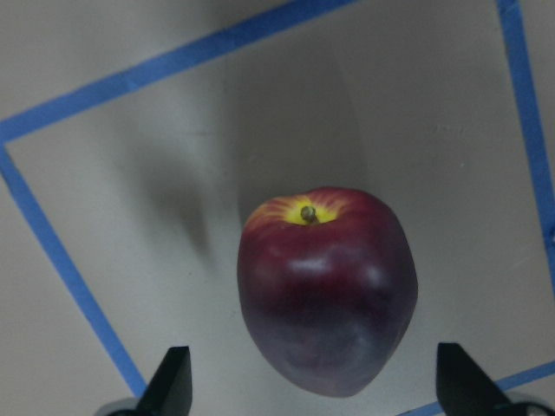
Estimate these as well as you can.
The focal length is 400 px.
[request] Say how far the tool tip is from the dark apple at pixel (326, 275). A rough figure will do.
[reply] 3 centimeters.
